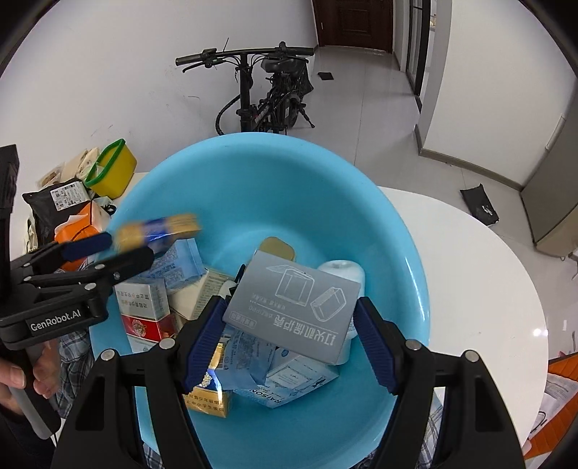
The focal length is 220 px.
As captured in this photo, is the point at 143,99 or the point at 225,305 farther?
the point at 143,99

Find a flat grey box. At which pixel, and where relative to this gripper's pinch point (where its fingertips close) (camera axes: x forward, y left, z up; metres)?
(292, 307), offset (-0.025, -0.001, 0.005)

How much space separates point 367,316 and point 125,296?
182mm

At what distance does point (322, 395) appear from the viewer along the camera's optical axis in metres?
0.151

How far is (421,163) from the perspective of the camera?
42.64 inches

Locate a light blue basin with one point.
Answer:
[271, 188]

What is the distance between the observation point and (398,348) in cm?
6.9

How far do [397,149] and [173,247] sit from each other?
4.517ft

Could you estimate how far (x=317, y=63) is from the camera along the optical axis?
76.94 inches

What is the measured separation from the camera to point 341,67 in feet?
5.997

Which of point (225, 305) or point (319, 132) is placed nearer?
point (225, 305)

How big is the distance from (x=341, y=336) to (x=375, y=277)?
0.165ft

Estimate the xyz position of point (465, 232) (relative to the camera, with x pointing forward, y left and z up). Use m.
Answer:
(0.227, -0.237, 0.013)

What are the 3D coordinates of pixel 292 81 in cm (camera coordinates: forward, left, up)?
(99.0, -2.5, 88.5)

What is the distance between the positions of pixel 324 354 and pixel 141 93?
92.1cm

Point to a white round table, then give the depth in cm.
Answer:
(469,288), 19.8 cm

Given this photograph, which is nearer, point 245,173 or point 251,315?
point 251,315

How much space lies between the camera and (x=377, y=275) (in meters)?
0.127

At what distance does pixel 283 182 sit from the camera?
164 millimetres

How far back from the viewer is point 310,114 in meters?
1.432

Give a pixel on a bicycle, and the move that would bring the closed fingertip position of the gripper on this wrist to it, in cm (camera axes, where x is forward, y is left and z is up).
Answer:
(267,101), offset (72.3, 9.4, 67.2)
